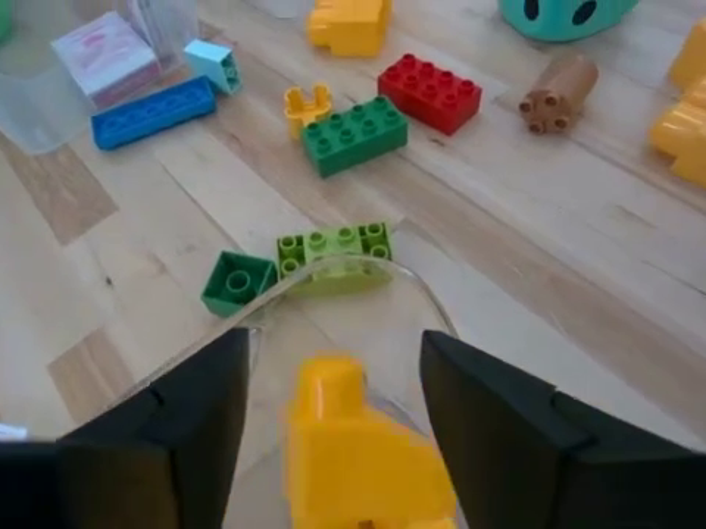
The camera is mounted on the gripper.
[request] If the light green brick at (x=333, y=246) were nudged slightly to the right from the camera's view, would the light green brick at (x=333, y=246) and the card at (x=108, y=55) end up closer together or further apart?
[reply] Further apart.
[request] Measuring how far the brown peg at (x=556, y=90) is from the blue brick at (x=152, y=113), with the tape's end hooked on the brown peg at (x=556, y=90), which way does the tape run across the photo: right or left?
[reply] Left.
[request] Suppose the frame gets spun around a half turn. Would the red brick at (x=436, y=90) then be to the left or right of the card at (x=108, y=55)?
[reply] Left.
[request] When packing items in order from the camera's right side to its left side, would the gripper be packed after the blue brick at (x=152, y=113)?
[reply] No.
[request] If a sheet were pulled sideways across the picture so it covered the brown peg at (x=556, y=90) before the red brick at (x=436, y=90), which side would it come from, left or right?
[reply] Right.
